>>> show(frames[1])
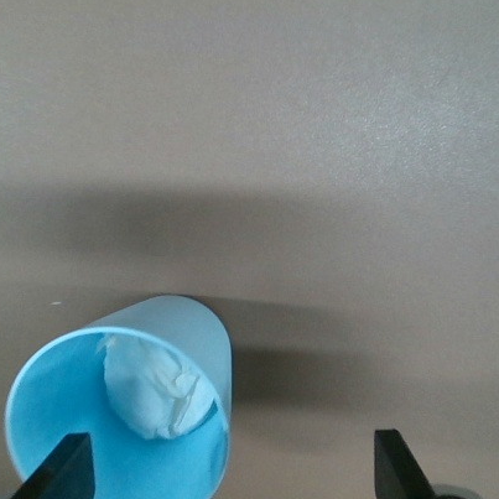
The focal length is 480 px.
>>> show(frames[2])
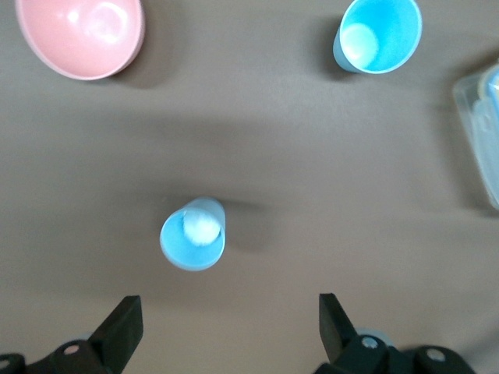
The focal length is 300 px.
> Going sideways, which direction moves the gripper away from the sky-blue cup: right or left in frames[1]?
Right.
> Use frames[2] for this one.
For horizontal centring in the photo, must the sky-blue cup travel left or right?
Left.
